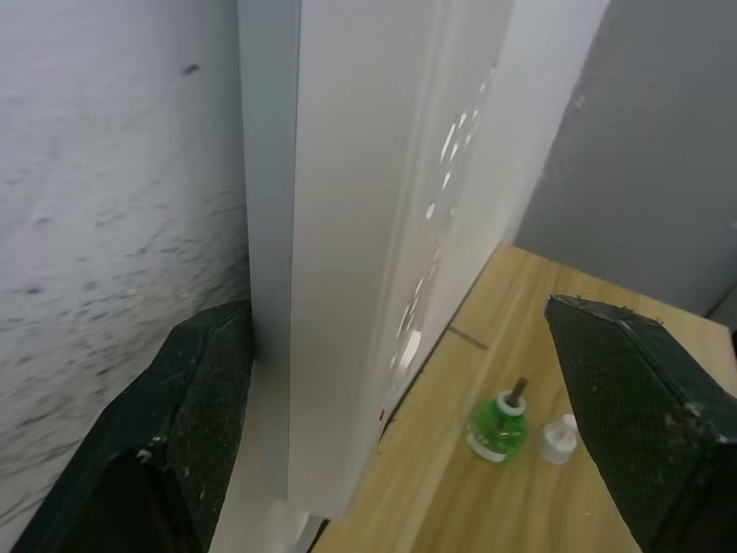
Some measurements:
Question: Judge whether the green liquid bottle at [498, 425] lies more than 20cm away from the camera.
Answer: Yep.

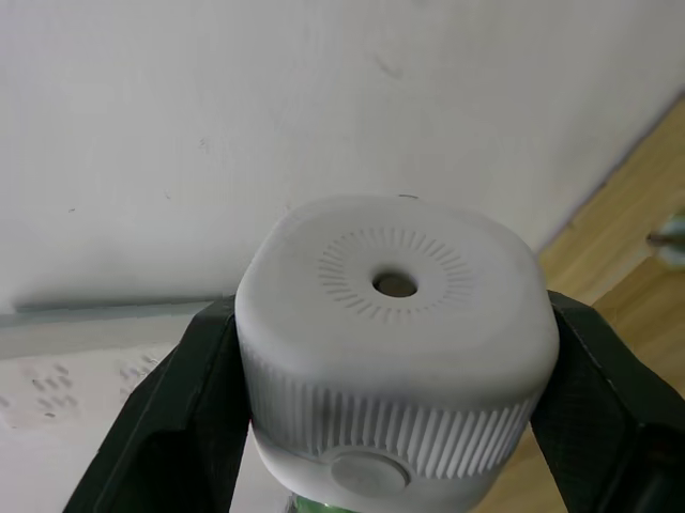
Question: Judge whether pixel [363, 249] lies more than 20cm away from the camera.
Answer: Nope.

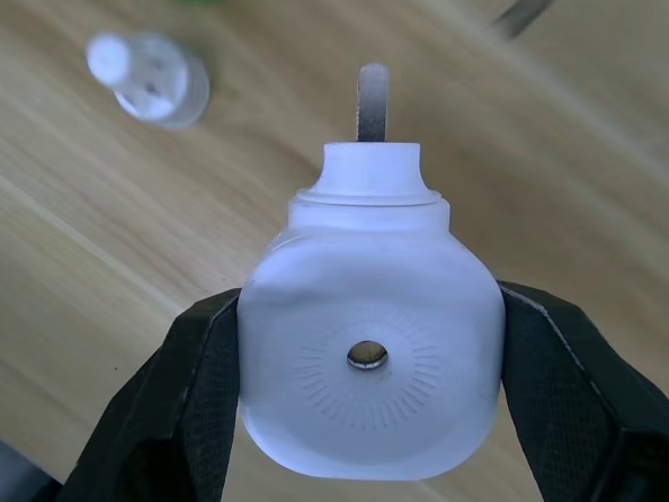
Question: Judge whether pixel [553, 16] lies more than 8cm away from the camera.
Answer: Yep.

